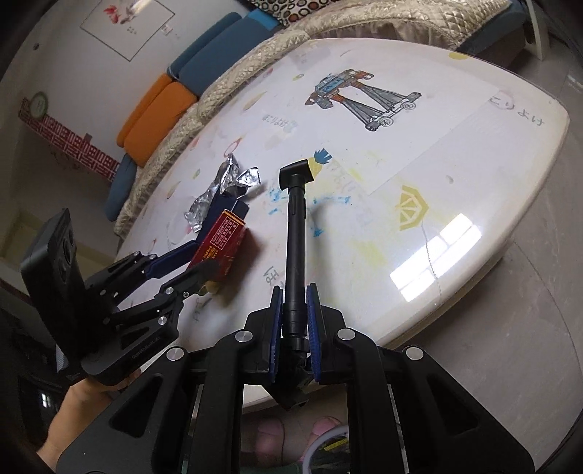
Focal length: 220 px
Compute the depth of pixel (195, 265) in camera coordinates. Report lengths in cm.
Answer:
17 cm
Pixel (222, 265) and the black rod at (295, 226): which one is nearer to the camera?
Answer:
the black rod at (295, 226)
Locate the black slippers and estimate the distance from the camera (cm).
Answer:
black slippers not found
